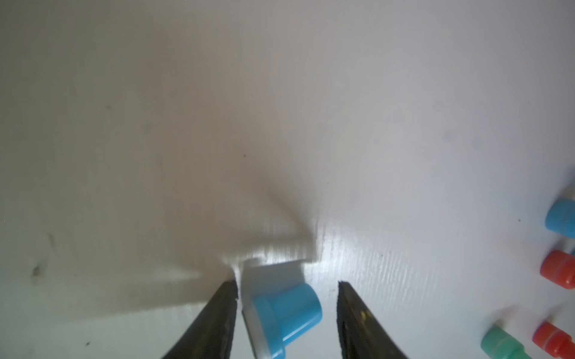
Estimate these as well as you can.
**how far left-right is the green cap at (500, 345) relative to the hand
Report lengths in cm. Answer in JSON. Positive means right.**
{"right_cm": 18.5}

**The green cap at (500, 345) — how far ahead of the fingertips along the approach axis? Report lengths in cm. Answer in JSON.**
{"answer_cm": 3.0}

